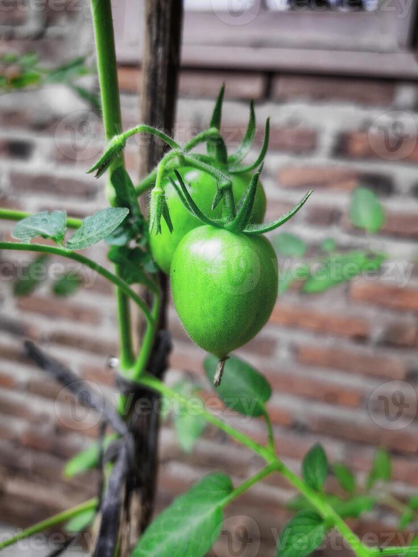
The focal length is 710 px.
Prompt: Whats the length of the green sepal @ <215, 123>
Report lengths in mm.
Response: Approx. 30 mm

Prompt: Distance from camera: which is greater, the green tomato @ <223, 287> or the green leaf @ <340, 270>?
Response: The green leaf

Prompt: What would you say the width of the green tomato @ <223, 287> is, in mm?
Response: Approx. 37 mm

